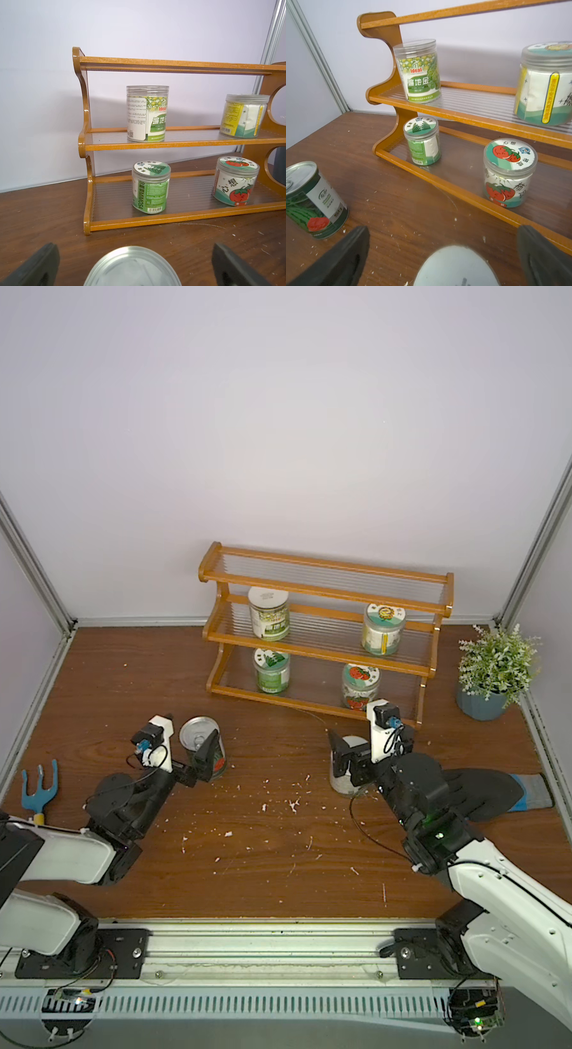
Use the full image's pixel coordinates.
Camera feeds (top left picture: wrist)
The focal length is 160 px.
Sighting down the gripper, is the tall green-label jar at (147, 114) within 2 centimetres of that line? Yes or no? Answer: No
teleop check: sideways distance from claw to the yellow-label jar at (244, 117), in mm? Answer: Right: 242 millimetres
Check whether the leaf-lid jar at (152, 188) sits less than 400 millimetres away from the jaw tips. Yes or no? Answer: Yes
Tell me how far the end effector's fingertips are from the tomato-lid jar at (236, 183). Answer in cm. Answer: 34.0 centimetres
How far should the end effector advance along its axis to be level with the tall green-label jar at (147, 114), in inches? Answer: 9.4 inches
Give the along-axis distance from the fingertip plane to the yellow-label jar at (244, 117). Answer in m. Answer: 0.282 metres
